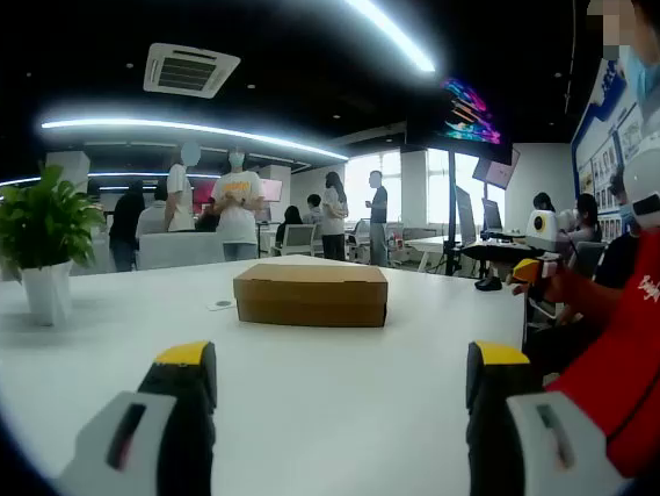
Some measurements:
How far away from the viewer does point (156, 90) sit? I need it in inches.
Roughly 68.2 inches.
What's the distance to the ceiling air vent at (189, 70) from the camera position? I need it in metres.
Roughly 1.604 metres.
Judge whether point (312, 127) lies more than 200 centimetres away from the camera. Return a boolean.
True
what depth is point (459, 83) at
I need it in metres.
Roughly 0.783 metres.
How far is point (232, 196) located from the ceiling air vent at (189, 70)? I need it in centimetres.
Roughly 146.3 centimetres.
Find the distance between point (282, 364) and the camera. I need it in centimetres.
Roughly 31.8 centimetres.
